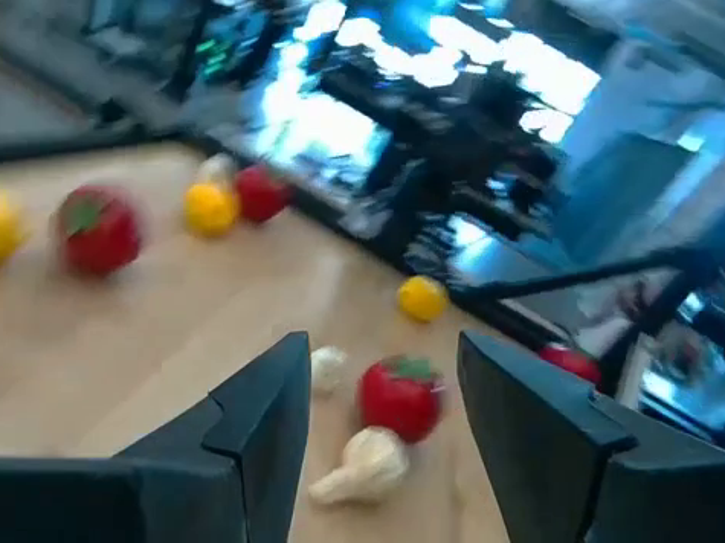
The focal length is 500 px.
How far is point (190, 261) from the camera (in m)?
0.489
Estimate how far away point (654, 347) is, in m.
0.698
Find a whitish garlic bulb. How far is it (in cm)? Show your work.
Position in the image: (371, 473)
Edges: (342, 500), (396, 436)
Apparent span = sqrt((396 - 342)^2 + (500 - 436)^2) = 84 px
Real span: about 5.6 cm
Distance from the camera = focal length * real span / apparent span = 500 * 5.6 / 84 = 33.3 cm
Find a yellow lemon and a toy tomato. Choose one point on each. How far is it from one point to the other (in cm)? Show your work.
Yellow lemon: at (422, 296), depth: about 60.6 cm
Toy tomato: at (402, 389), depth: about 37.3 cm
Gap in the image plane: about 8.1 cm
Depth gap = 60.6 - 37.3 = 23.3 cm
Straight-line distance = sqrt(gap in the image plane^2 + depth gap^2) = sqrt(8.1^2 + 23.3^2) = 24.7 cm
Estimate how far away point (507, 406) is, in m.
0.082
